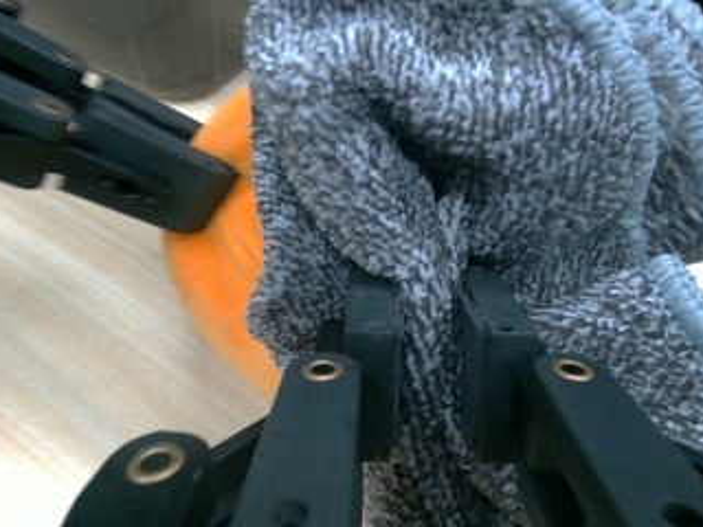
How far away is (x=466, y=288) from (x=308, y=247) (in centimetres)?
3.0

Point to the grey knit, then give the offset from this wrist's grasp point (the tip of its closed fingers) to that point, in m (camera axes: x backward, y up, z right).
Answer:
(484, 132), offset (0.031, 0.029, 0.008)

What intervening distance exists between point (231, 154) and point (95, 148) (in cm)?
3.4

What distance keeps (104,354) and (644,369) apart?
178mm

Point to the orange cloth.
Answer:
(218,273)

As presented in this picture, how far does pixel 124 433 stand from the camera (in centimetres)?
16.9

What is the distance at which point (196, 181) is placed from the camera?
132mm

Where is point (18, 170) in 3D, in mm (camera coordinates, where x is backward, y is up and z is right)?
(-108, 20, -73)

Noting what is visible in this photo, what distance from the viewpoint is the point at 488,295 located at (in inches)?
3.26

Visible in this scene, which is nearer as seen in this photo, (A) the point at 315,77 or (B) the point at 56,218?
(A) the point at 315,77

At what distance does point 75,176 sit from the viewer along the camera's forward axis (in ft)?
0.392

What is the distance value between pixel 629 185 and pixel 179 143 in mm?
110

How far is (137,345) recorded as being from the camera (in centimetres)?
18.8

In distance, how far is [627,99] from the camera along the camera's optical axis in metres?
0.081

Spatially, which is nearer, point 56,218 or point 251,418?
point 251,418

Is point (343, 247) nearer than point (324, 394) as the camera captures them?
No

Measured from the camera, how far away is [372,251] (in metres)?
0.085

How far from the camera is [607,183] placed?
0.087 metres

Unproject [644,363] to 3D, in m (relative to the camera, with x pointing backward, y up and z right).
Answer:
(-0.086, -0.019, 0.055)
